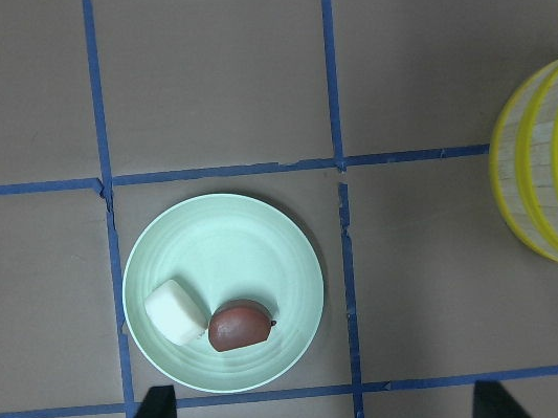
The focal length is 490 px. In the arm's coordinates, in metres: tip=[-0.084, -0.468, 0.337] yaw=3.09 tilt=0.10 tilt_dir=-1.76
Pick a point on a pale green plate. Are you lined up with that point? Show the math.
Pale green plate: pixel (228, 246)
Going straight down, the gripper lands at: (294, 274)
Offset right in the image ≈ -0.068 m
Offset up in the image ≈ 0.031 m
Image right, in the arm's axes = (cos(yaw), sin(yaw)) = (cos(3.09), sin(3.09)) = (-0.999, 0.052)
Image up, in the arm's axes = (-sin(yaw), cos(yaw)) = (-0.052, -0.999)
Move = offset right × image right + offset up × image up = -0.068 × (-0.999, 0.052) + 0.031 × (-0.052, -0.999) = (0.066, -0.035) m
New position = tip + move = (-0.084, -0.468) + (0.066, -0.035) = (-0.018, -0.503) m
Distance to move = √(0.066² + (-0.035)²) = 0.075 m
Lined up (within 0.02 m)? 0.075 ≥ 0.02, so no
